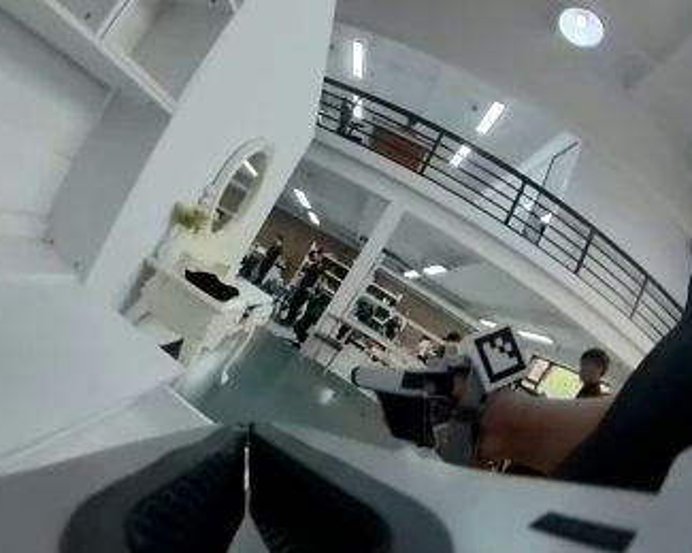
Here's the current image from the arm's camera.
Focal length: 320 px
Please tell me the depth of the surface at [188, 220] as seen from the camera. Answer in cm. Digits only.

130.1

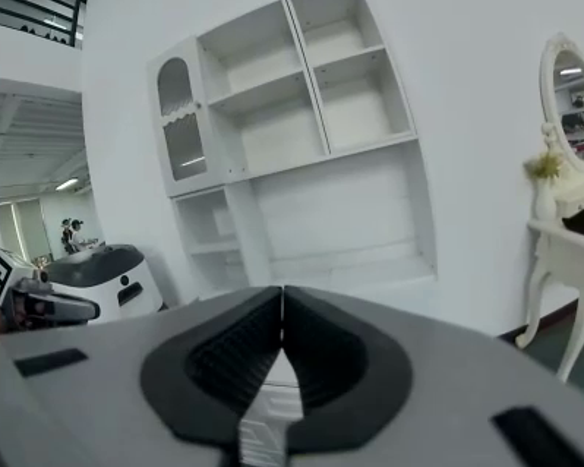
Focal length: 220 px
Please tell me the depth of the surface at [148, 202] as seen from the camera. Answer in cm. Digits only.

120.3

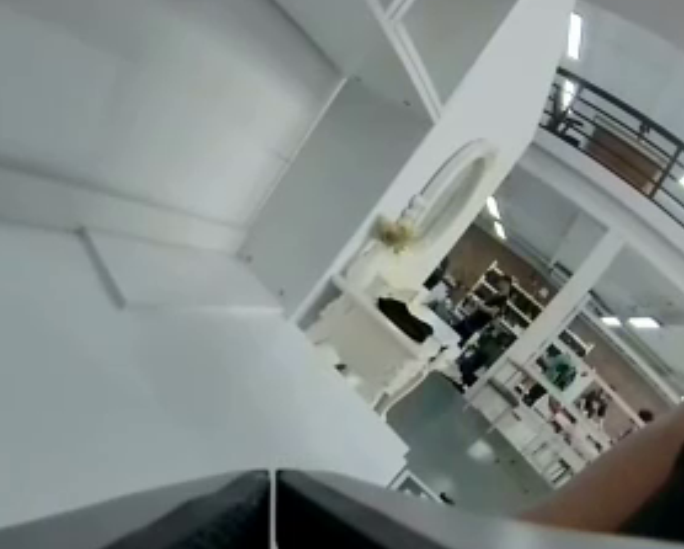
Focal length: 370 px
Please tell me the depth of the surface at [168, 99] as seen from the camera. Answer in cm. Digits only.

52.6

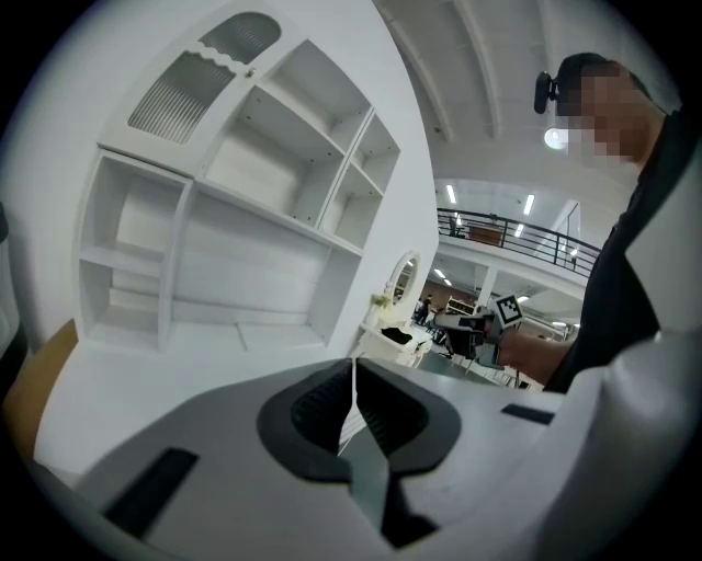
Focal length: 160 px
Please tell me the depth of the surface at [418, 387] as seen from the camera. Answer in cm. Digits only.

7.0

